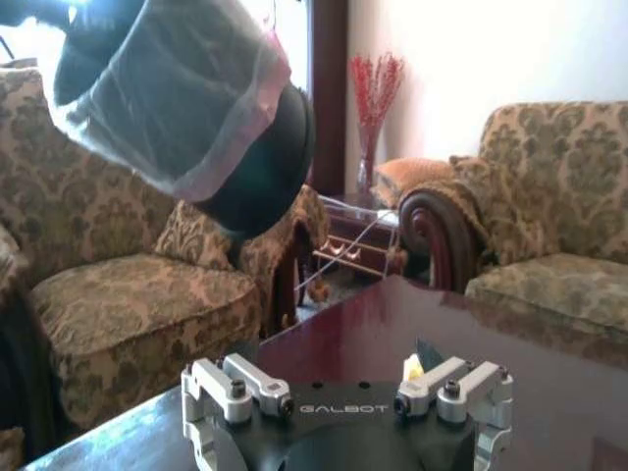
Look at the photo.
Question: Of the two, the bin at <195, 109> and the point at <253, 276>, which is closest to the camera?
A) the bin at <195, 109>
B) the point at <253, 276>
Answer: A

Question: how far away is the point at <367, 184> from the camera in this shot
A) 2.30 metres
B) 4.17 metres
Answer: A

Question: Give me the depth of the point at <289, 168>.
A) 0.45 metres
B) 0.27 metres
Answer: A

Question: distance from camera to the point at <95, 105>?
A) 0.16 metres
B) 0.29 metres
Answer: B

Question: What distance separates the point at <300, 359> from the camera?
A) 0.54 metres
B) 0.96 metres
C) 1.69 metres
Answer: A

